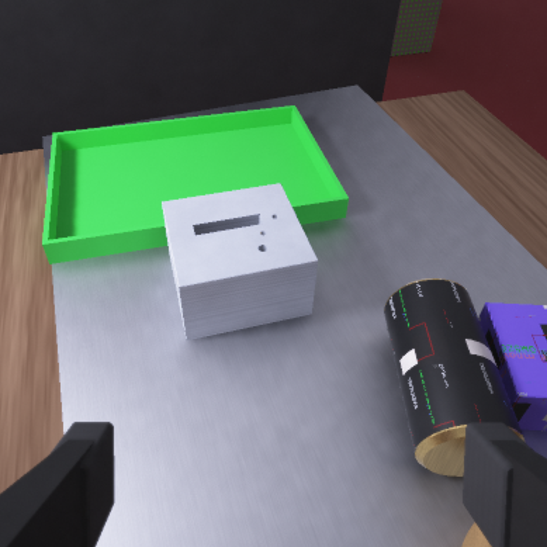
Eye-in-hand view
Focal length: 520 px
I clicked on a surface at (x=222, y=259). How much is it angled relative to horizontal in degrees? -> 0°
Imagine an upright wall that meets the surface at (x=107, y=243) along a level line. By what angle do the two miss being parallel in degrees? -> 0°
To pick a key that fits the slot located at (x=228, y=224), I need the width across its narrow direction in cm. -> 1.3 cm
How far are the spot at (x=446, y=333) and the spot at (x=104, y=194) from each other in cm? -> 37.3 cm
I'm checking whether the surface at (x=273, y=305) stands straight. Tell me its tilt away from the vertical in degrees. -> 0°
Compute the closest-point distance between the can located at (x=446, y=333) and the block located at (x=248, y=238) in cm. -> 5.6 cm
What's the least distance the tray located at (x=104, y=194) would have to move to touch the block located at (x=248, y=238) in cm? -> 1.1 cm
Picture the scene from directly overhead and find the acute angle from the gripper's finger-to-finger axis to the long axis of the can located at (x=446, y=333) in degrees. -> 89°
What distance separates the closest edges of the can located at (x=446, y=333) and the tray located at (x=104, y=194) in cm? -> 13.8 cm
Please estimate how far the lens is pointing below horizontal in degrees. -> 47°
